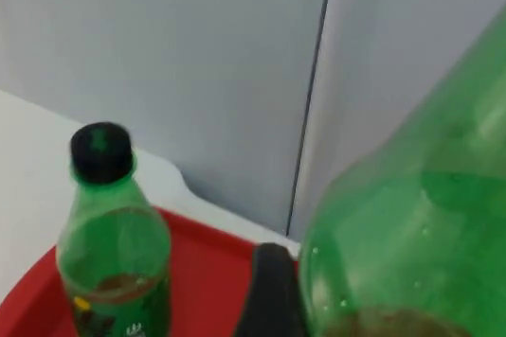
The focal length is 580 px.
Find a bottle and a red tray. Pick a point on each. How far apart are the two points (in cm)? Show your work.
Bottle: pixel (115, 241), depth ≈ 30.3 cm
Red tray: pixel (209, 258), depth ≈ 52.0 cm
Difference in the image plane ≈ 7.8 cm
Depth difference = 52.0 - 30.3 = 21.7 cm
Total distance = sqrt(difference in the image plane^2 + depth difference^2) = sqrt(7.8^2 + 21.7^2) = 23.1 cm
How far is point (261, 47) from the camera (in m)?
0.46
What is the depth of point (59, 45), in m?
0.60
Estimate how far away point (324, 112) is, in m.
0.47
